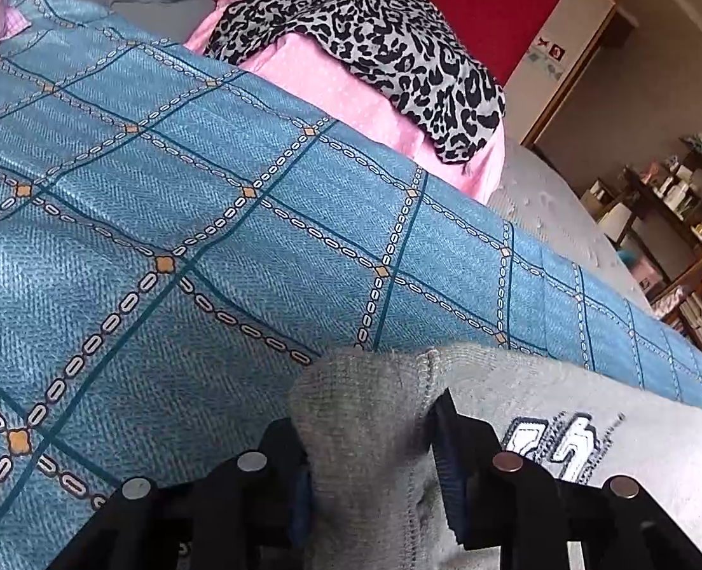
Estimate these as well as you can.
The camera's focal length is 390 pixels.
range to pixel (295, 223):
317 millimeters
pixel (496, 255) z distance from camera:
421 millimeters
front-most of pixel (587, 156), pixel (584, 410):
pixel (584, 410)
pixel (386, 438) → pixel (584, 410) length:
114 millimeters
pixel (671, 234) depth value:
2350 millimeters
